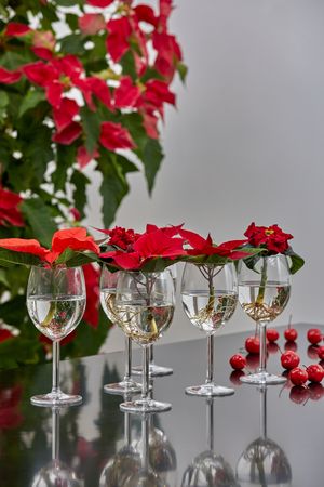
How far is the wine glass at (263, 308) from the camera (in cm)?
217.8
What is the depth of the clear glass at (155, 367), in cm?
229.4
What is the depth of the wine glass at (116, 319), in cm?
205.0
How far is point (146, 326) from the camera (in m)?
1.95
